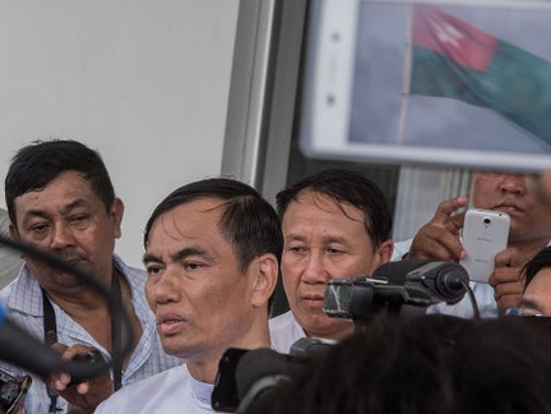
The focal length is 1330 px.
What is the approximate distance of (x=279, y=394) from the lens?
3.38ft

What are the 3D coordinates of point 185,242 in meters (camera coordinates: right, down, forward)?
(-0.26, 0.10, 3.83)

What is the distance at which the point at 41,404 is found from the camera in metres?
4.01

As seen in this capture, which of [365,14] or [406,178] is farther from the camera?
[406,178]

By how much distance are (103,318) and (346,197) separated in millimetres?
977

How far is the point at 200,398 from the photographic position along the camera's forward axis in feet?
11.4

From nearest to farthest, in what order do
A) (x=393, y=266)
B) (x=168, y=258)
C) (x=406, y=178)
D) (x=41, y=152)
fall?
(x=393, y=266), (x=168, y=258), (x=41, y=152), (x=406, y=178)

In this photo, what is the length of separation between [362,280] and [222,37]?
3958 millimetres

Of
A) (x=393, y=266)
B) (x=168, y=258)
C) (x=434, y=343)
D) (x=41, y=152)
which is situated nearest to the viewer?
(x=434, y=343)

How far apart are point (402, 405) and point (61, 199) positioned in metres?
3.57

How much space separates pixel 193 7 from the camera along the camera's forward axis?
5.77 metres

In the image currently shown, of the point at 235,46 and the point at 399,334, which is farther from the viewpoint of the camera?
the point at 235,46

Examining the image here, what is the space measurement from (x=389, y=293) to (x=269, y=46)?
13.4ft

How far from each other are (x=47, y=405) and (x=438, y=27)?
323 centimetres

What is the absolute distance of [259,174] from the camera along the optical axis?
5.96 metres

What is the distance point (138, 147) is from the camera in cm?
580

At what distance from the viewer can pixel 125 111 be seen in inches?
228

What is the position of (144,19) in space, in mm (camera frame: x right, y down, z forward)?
(-564, -807, 5768)

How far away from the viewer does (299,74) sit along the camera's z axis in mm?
5992

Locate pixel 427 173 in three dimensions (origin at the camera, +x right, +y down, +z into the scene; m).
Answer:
(0.62, -0.14, 5.43)

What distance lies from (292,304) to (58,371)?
3.22m

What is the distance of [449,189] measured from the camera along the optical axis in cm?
542

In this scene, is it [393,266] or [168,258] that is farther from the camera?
[168,258]
